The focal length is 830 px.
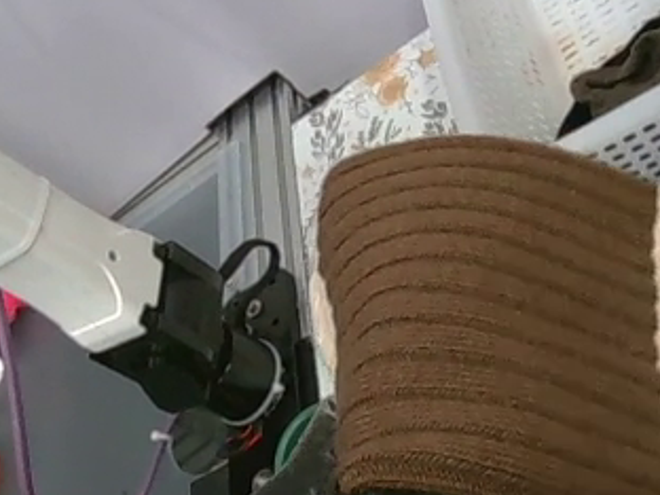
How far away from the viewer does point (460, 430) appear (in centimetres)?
10.4

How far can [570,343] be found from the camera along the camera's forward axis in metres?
0.116

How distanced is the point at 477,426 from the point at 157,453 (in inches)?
23.21

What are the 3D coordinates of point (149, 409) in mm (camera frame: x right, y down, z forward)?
(-152, 137, 697)

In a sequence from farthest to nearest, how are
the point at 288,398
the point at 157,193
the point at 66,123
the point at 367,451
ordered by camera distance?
1. the point at 157,193
2. the point at 66,123
3. the point at 288,398
4. the point at 367,451

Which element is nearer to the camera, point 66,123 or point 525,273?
point 525,273

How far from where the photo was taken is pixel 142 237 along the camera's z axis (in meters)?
0.513

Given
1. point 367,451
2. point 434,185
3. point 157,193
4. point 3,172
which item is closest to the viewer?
point 367,451

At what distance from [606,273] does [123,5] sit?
68.3cm

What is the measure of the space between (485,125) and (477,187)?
0.328 m

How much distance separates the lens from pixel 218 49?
779 millimetres

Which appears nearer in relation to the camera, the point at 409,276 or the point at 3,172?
the point at 409,276

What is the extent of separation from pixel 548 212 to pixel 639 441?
0.121 feet

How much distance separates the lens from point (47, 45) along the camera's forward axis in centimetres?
75.5

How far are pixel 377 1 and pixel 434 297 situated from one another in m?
0.671

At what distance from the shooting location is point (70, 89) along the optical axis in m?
0.791

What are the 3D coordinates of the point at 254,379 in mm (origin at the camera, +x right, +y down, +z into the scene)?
(-51, 92, 573)

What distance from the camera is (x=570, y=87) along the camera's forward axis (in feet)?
1.815

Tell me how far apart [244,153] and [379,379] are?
27.51 inches

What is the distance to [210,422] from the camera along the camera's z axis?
62.4 cm

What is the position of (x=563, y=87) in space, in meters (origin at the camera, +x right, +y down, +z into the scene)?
(0.156, -0.105, 0.555)

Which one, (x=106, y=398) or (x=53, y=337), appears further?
(x=53, y=337)

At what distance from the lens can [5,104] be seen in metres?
0.794
